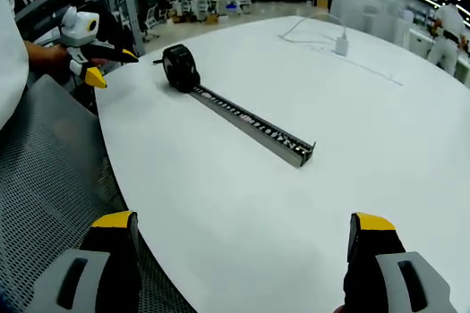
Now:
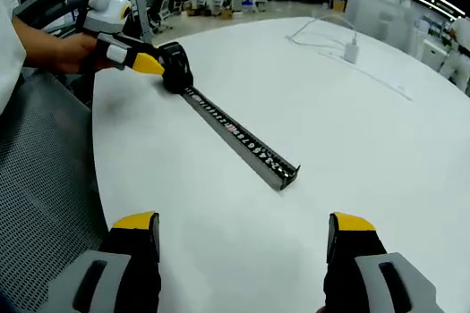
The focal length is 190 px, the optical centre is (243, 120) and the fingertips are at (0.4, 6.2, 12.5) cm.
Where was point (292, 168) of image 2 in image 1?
[308, 146]
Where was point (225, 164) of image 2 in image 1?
[246, 149]
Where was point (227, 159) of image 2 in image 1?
[247, 145]
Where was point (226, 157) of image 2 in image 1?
[244, 145]
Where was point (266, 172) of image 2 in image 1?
[285, 152]
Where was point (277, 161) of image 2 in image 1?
[294, 142]
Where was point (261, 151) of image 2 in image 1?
[278, 135]
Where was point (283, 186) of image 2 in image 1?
[302, 162]
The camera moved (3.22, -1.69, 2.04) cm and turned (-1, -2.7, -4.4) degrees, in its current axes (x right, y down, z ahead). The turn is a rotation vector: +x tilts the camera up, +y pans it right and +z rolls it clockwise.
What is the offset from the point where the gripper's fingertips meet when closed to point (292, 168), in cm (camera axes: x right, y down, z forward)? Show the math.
Same point in image 1: (308, 146)
Lens distortion: small
Corrected for the turn = (308, 146) rotated by (1, 2.7, 4.4) degrees = (316, 148)
Shift in x = 316 − 292 = 24 px
Pixels from centre = 316 − 243 = 73 px
Depth = (focal length × move right − pixels from centre × move ahead) / shift = (190 × 3.22 − 73 × 2.04) / 24 = (611.8 − 148.92) / 24 = 462.88 / 24 = 19.3 cm
Right of the camera ≈ 5.2 cm
Down from the camera ≈ 5.2 cm
From the fingertips = (right, down, depth) − fingertips = (5.2, 5.2, 19.3) − (0.4, 6.2, 12.5) = (4.8, -1.0, 6.8) cm
Between the fingers? no
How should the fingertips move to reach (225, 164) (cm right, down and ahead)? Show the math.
Same point in image 1: (246, 149)
Lens distortion: small
Corrected for the turn = (246, 149) rotated by (1, 2.7, 4.4) degrees = (253, 146)
Shift in x = 253 − 225 = 28 px
Pixels from centre = 253 − 243 = 10 px
Depth = (focal length × move right − pixels from centre × move ahead) / shift = (190 × 3.22 − 10 × 2.04) / 28 = (611.8 − 20.4) / 28 = 591.4 / 28 = 21.1 cm
Right of the camera ≈ -2.1 cm
Down from the camera ≈ 5.0 cm
From the fingertips = (right, down, depth) − fingertips = (-2.1, 5.0, 21.1) − (0.4, 6.2, 12.5) = (-2.5, -1.2, 8.6) cm
Between the fingers? no
